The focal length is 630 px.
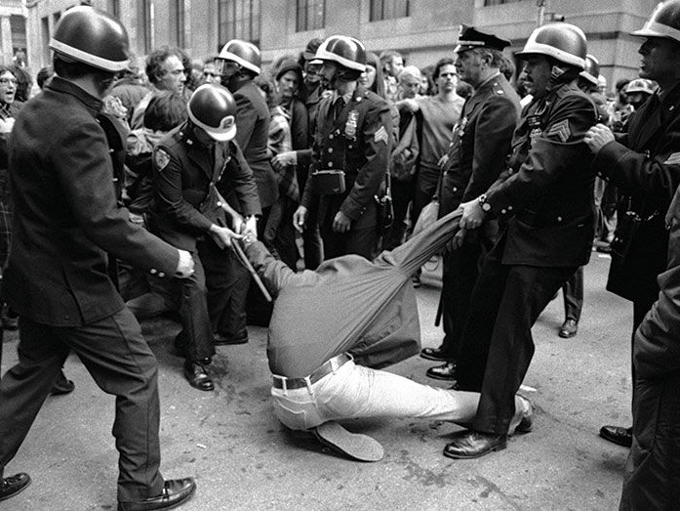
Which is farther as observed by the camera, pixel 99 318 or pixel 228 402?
pixel 228 402

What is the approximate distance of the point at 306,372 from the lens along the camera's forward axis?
9.28 feet

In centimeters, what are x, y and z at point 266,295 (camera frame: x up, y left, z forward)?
(-21, 38, 322)

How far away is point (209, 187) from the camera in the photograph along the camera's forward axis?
400cm

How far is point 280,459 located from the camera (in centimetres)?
308

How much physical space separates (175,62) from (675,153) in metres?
4.14

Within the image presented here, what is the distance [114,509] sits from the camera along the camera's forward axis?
2.67 metres

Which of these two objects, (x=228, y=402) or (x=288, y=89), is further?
(x=288, y=89)

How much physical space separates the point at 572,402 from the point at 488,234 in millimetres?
1137

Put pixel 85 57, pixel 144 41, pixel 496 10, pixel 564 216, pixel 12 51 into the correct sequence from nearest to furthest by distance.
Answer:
pixel 85 57 < pixel 564 216 < pixel 496 10 < pixel 144 41 < pixel 12 51

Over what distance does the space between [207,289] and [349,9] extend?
576 inches

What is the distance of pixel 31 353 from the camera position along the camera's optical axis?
2.55 m

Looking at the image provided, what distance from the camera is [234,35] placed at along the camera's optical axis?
23.4 metres

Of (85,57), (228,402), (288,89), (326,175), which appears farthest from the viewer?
(288,89)

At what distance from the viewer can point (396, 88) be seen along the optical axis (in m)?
7.79

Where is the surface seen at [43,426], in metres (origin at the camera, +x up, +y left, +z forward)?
(-0.91, 1.59, 3.31)

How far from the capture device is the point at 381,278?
9.82 ft

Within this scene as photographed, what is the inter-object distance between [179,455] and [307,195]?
2278mm

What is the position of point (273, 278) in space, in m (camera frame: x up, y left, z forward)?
(-0.11, 0.32, 3.03)

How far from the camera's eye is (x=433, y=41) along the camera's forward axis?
14353 mm

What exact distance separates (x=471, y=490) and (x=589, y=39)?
10.5 metres

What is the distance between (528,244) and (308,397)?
1270 mm

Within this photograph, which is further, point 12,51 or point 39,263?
point 12,51
